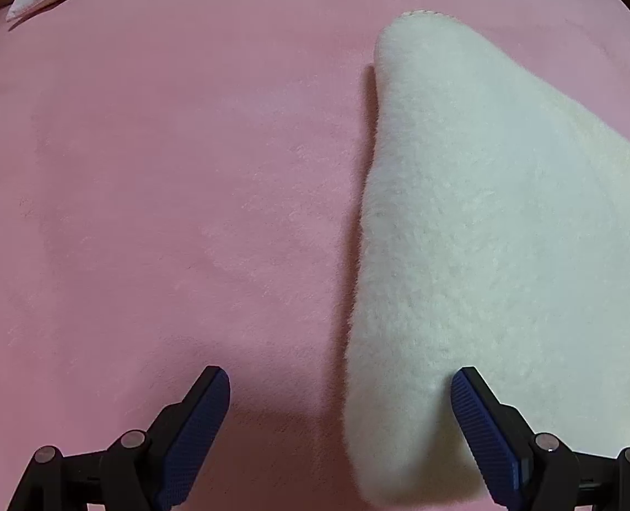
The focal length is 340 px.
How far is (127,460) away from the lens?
0.065 metres

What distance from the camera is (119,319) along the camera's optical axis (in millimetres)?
181

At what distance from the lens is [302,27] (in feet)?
0.905

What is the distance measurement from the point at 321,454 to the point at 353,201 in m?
0.148

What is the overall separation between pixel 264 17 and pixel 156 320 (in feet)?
0.981

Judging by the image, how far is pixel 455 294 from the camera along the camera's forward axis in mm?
136

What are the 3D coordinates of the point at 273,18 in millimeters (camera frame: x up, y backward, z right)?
(241, -282, -46)

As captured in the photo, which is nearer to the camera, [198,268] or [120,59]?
[198,268]

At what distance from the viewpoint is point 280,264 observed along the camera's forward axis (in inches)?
7.59

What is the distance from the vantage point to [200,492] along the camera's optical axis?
149 mm

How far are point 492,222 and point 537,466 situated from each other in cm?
11.6

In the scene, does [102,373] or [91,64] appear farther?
[91,64]

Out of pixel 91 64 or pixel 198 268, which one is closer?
pixel 198 268

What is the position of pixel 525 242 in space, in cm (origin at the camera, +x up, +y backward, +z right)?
(0.8, -15.1, 10.7)

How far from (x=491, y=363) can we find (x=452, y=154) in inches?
4.04

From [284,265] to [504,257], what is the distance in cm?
11.8

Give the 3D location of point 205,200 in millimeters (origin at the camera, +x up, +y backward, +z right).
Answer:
(35, -206, -69)

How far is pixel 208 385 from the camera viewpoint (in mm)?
106

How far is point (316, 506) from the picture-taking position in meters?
0.149

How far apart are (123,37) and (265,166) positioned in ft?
0.900

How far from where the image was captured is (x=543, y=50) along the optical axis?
0.978ft
